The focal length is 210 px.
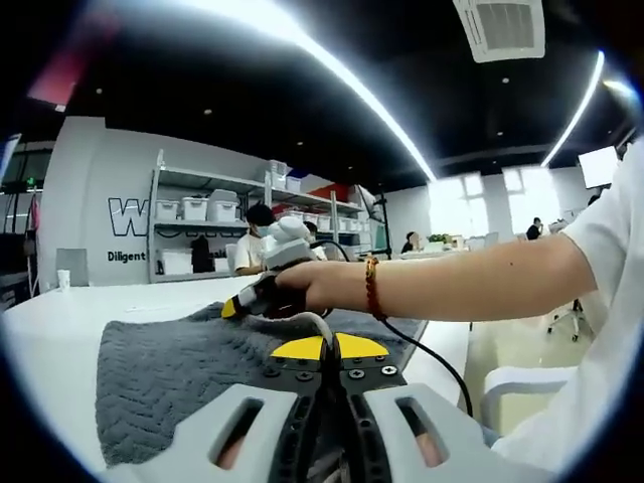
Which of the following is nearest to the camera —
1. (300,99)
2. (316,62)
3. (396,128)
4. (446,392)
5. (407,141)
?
(446,392)

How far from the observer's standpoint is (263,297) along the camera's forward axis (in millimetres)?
284

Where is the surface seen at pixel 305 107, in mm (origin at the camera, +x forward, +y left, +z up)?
(2447, 266, 1791)

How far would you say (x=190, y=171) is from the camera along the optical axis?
1.903 metres

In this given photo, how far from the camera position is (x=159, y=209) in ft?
5.673

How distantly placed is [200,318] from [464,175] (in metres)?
6.244

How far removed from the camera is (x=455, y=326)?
25.1 centimetres

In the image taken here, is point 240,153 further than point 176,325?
Yes

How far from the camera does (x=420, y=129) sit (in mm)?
3101

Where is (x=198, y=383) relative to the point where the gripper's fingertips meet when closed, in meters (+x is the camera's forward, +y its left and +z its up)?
(0.008, 0.110, -0.076)

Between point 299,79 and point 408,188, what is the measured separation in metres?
4.644

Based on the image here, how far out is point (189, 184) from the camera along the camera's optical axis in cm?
221.4

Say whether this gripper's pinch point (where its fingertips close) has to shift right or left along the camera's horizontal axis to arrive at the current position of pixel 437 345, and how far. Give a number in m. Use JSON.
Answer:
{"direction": "right", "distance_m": 0.137}

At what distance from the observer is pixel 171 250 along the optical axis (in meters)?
1.967

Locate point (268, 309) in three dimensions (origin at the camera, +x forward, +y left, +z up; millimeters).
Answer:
(297, 85, -101)

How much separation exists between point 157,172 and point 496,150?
6.046m

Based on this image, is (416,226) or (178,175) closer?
(178,175)

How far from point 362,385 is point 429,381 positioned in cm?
13.3

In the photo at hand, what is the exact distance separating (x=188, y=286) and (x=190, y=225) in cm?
160.9

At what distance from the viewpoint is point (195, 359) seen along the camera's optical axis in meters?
0.171

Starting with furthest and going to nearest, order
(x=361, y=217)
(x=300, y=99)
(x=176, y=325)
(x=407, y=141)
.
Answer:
(x=361, y=217)
(x=407, y=141)
(x=300, y=99)
(x=176, y=325)

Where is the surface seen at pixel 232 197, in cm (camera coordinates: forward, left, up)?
(235.6, 110.7, 51.9)

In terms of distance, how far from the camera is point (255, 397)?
0.172 feet

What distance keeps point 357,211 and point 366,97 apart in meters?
3.088

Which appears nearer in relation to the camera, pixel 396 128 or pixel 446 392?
pixel 446 392

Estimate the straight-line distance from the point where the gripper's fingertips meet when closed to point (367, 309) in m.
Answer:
0.111

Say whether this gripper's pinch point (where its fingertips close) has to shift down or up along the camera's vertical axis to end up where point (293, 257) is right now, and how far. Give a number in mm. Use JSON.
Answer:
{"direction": "up", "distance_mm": 28}
